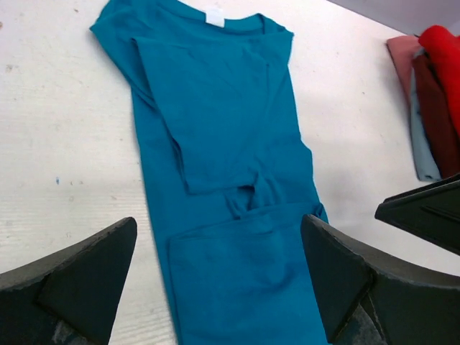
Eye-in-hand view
Query: How far should I advance the hand so its fingertips are level with the white label?
Result: 12.9 in.
Query: How far do the arm's fingertips sit from the blue cloth at pixel (227, 167)?
Result: 6.5 in.
Query: How far left or right of the fingertips is the white label?
Result: Left 0.7 in.
